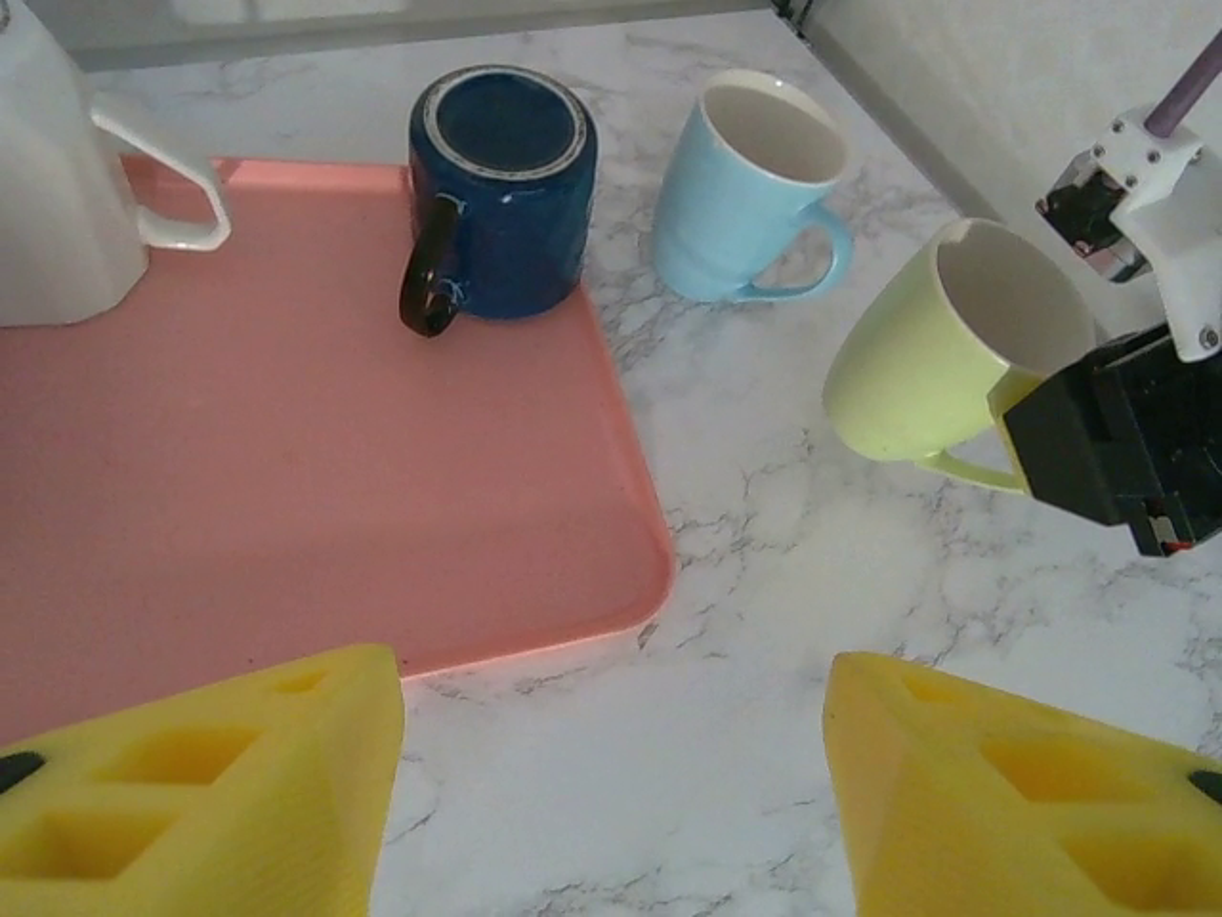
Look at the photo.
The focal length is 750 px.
Q: The dark blue mug located at (x=503, y=142) won't move. To reach it, does the handle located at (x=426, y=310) go up or down in the image?
A) down
B) up
A: B) up
Q: In terms of the image's left and right, which way does the light blue mug located at (x=718, y=218) go to reach the handle?
A) left
B) right
A: A) left
Q: Is the light blue mug located at (x=718, y=218) broader than 4.7cm?
A) Yes
B) No
A: A) Yes
Q: Which direction, right or left, would a robot push the yellow mug located at (x=995, y=316) to get it to the pink tray located at (x=252, y=476)?
A) left
B) right
A: A) left
Q: For a robot that picked up the yellow mug located at (x=995, y=316), which way would it carry it to reach the dark blue mug located at (x=503, y=142), left or right in the frame?
A) right
B) left
A: B) left
